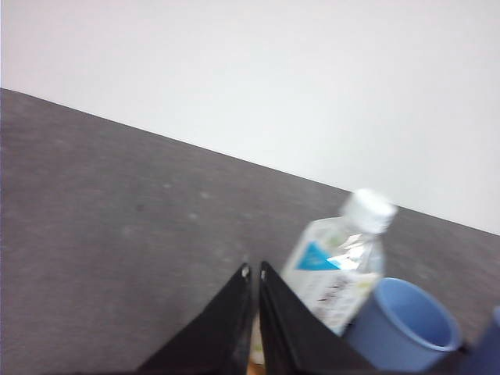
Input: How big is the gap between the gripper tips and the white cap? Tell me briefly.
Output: Distance from the fingertips to the white cap: 142 millimetres.
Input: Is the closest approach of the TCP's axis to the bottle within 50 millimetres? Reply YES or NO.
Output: NO
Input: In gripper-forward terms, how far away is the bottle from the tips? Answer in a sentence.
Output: Along the gripper's pointing direction, the bottle lies ahead of the fingertips by 103 millimetres.
